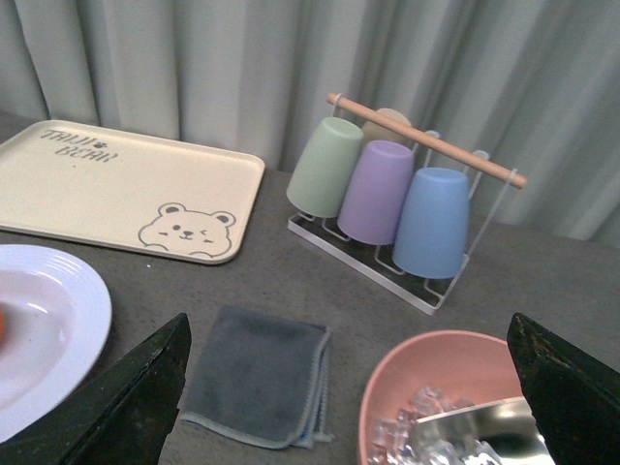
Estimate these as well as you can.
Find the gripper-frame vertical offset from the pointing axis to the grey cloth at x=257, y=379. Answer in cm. 22.6 cm down
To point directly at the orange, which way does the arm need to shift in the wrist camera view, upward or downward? down
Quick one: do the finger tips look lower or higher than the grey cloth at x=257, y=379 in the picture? higher
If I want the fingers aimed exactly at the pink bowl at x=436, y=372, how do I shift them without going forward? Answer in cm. 10.3 cm right / 20.5 cm down
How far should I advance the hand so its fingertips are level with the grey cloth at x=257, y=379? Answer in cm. roughly 16.9 cm
